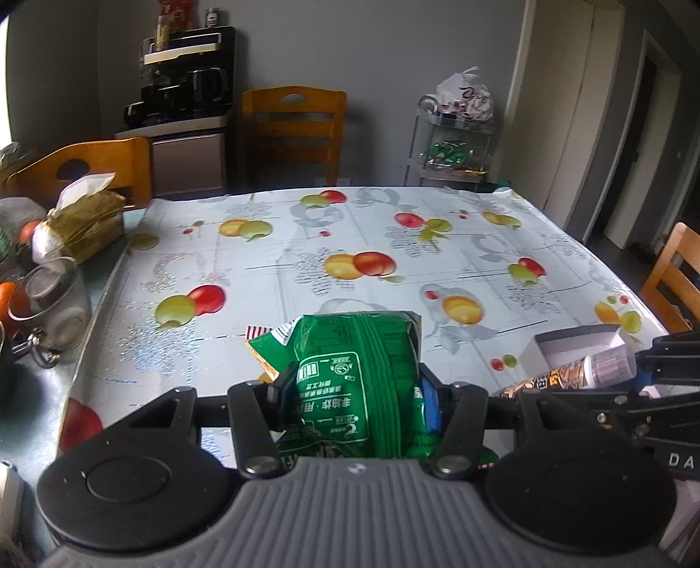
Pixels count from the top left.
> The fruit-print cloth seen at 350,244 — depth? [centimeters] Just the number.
48.7
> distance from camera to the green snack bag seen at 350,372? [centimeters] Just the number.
12.5
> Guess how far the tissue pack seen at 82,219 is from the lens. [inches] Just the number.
13.4
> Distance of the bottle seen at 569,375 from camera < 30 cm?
Yes
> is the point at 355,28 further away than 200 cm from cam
No
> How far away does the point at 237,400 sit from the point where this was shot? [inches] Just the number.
3.5
